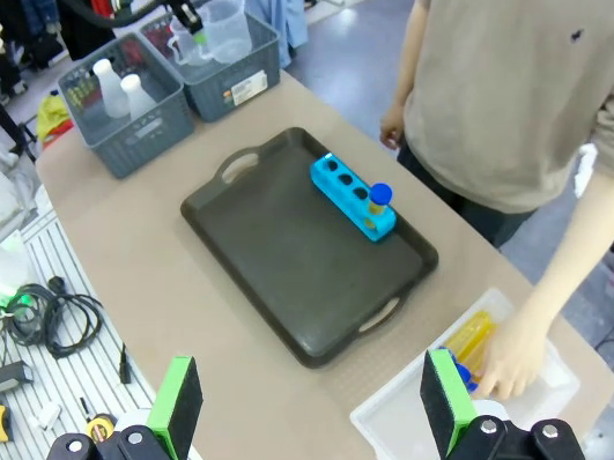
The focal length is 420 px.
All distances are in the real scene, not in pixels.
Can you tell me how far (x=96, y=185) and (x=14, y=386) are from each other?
19.48 inches

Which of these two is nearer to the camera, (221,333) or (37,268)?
(221,333)

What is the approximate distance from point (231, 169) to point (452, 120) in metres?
0.422

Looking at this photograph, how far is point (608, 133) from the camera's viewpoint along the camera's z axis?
1.495ft

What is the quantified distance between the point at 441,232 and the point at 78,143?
0.821 m

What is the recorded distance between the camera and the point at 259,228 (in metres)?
0.738

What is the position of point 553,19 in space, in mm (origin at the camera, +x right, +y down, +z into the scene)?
(309, -268, 418)

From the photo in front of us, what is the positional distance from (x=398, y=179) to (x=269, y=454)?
1.725 ft

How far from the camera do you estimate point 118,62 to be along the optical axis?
0.908m

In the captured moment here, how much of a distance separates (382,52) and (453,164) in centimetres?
178.2

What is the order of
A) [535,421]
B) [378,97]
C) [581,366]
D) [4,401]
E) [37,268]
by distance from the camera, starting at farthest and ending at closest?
[378,97] > [37,268] > [4,401] > [581,366] > [535,421]

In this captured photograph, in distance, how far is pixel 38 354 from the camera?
78.7cm

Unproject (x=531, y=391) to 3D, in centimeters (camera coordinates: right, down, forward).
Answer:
(35.9, 25.4, 57.1)

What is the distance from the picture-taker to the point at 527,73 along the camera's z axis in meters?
0.505

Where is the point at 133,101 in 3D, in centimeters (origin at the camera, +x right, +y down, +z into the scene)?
(-35.0, -26.3, 77.7)

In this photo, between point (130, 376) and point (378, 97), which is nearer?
point (130, 376)

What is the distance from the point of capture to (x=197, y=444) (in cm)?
57.6

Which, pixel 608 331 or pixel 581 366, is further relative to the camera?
pixel 608 331

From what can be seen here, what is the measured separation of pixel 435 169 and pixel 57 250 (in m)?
0.886

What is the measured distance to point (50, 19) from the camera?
1382mm

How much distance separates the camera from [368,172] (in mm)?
781

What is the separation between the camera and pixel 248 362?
24.95 inches

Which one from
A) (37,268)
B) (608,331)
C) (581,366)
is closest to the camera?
(581,366)
